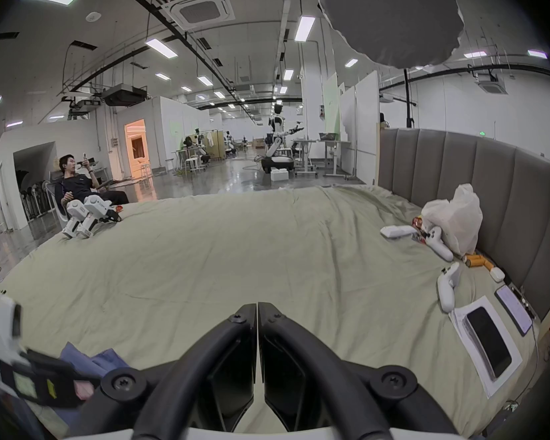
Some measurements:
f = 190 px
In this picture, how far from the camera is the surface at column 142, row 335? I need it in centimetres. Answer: Around 23.1 cm
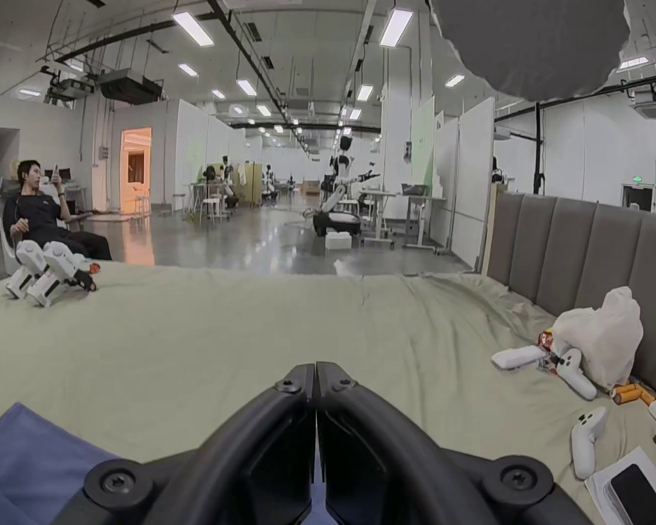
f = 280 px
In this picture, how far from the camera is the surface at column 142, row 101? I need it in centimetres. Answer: Around 526.9 cm
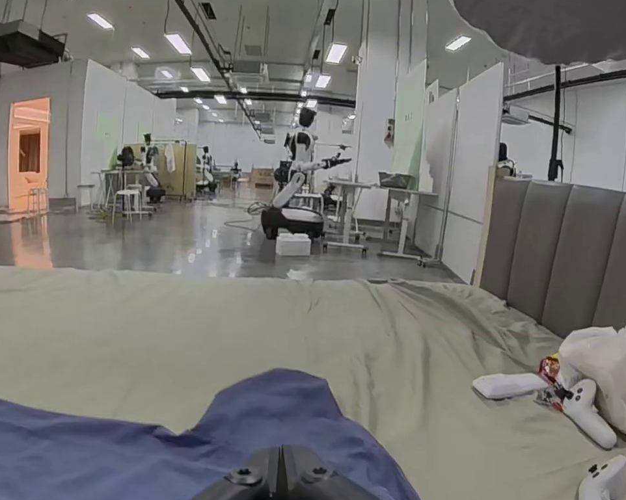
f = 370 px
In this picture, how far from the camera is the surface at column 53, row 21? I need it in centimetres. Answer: Around 493.5 cm
